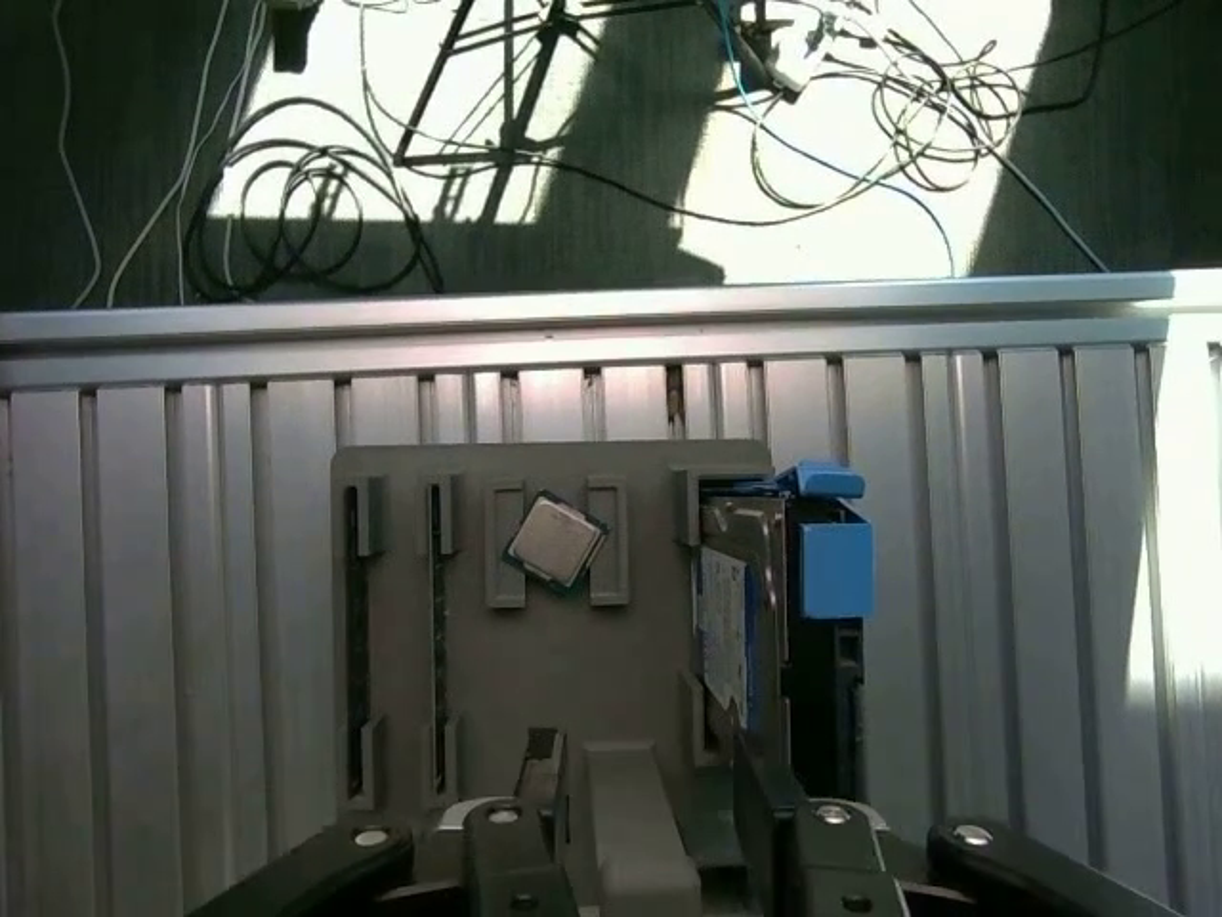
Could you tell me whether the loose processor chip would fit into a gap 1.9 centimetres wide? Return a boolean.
False
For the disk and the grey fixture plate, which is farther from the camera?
The grey fixture plate
